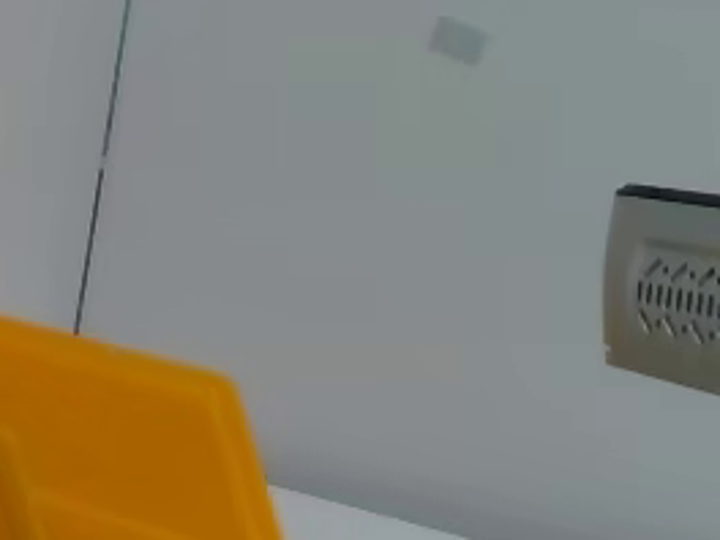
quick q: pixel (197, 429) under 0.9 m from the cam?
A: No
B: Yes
B
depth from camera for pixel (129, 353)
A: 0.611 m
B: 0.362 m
A
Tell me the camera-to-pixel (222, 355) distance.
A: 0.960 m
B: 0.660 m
A
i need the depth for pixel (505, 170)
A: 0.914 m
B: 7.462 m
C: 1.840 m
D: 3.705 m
A
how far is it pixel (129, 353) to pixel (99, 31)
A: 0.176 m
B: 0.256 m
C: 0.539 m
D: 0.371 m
D
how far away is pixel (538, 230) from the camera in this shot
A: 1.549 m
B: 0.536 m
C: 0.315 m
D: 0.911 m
D
